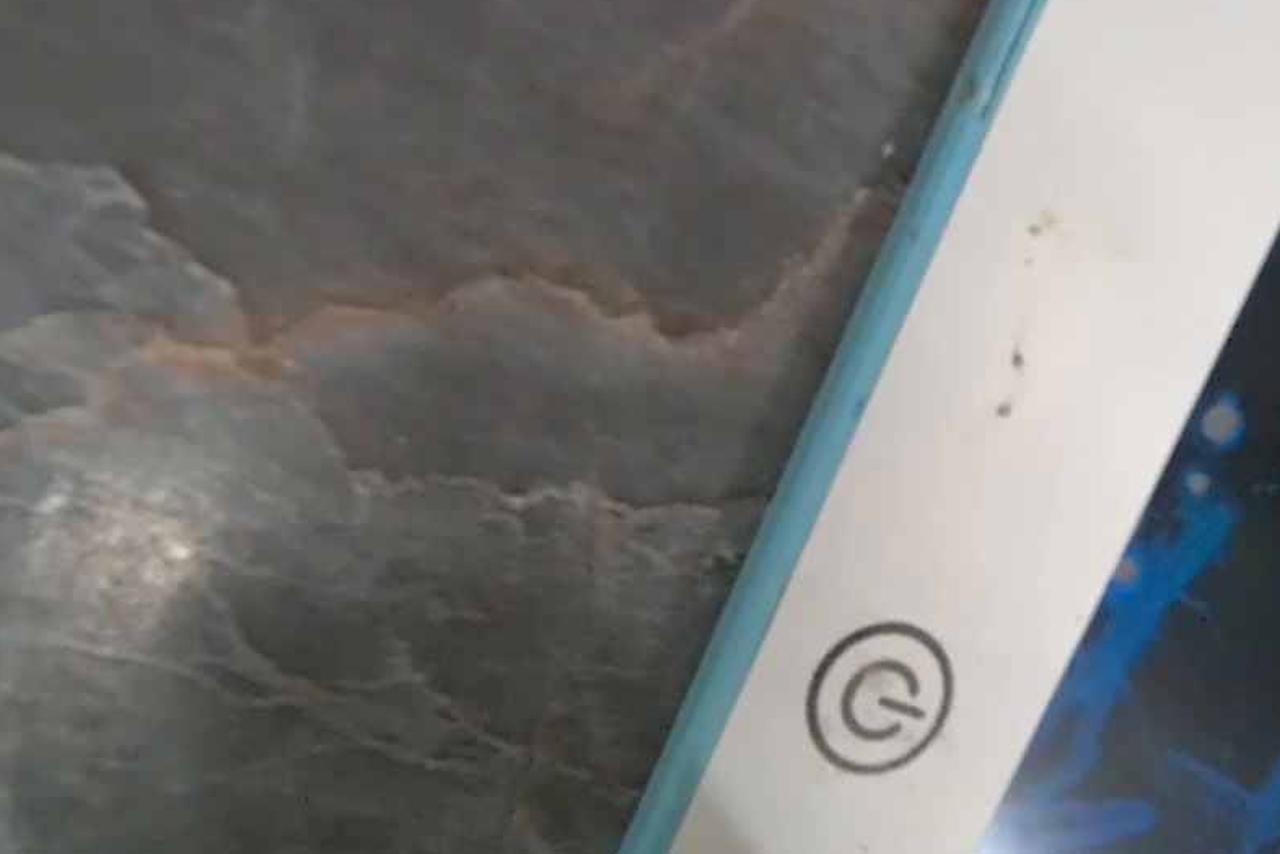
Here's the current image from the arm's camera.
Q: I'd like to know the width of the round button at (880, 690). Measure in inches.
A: 0.5
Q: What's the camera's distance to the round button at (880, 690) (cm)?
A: 9.2
